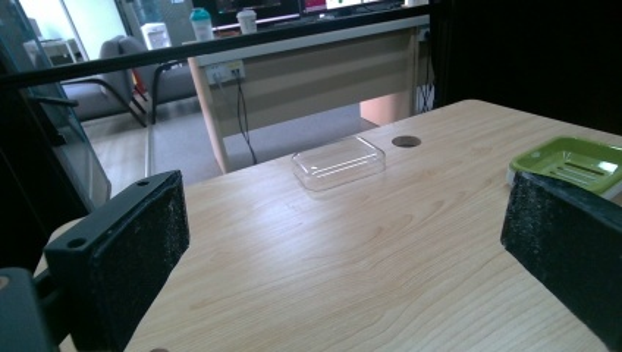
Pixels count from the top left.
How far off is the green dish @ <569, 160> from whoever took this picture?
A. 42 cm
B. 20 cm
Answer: A.
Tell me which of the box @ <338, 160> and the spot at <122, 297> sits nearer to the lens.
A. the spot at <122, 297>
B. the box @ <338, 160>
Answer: A.
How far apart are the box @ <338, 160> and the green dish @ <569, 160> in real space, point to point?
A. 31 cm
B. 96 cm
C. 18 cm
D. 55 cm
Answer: A.
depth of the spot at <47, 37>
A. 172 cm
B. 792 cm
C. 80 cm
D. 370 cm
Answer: D.
